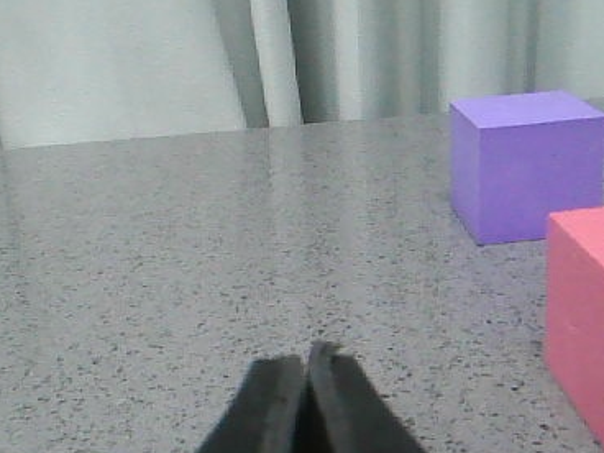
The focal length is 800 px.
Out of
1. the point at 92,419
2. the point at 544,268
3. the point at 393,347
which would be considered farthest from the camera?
the point at 544,268

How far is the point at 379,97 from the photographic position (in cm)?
65.2

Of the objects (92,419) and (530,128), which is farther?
(530,128)

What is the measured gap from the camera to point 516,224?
39.2 cm

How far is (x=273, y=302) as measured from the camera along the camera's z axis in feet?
1.167

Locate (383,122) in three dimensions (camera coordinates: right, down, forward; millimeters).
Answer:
(64, -83, 637)

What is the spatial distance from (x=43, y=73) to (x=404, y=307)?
403 millimetres

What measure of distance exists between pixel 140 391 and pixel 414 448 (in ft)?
0.735

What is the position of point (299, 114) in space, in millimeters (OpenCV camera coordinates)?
(-2, -92, 654)

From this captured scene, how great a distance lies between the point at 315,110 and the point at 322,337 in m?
0.364

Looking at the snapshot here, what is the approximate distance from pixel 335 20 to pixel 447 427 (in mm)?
424

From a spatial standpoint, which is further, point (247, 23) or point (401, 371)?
point (247, 23)

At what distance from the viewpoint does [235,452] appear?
0.088m

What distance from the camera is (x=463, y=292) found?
351 mm

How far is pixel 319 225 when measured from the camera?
0.439 metres

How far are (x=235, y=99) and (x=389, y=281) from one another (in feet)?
1.044

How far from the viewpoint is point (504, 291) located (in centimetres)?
34.9

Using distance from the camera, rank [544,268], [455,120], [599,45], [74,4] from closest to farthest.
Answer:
[544,268] < [455,120] < [74,4] < [599,45]

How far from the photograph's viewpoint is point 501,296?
0.344 m

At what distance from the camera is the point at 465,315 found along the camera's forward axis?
332 millimetres

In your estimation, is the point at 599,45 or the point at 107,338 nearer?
the point at 107,338

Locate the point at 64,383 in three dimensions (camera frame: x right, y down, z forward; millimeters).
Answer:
(-90, 60, 308)

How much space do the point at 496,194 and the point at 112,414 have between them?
206mm
